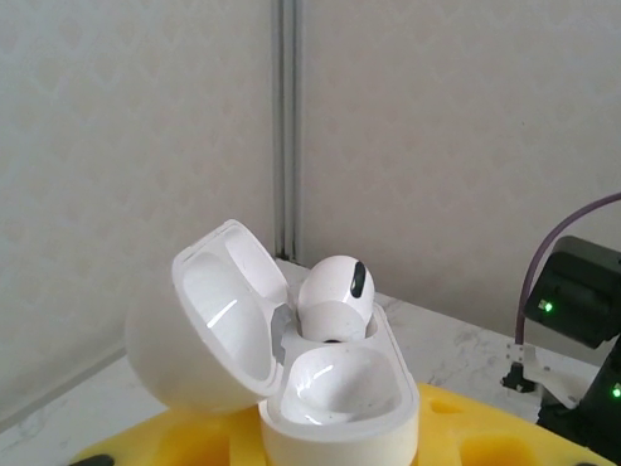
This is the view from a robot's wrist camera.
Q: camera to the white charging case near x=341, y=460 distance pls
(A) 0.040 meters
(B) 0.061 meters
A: (B)
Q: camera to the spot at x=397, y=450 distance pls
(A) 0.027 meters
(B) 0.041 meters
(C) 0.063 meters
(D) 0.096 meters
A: (C)
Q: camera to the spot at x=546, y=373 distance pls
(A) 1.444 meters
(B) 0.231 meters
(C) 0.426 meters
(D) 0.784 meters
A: (C)
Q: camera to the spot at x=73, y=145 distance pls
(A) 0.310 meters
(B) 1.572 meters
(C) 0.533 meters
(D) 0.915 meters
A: (C)
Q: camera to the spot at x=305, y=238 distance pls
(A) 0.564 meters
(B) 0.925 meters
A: (B)
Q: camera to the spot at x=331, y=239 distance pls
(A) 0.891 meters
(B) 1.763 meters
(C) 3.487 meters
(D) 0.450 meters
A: (A)
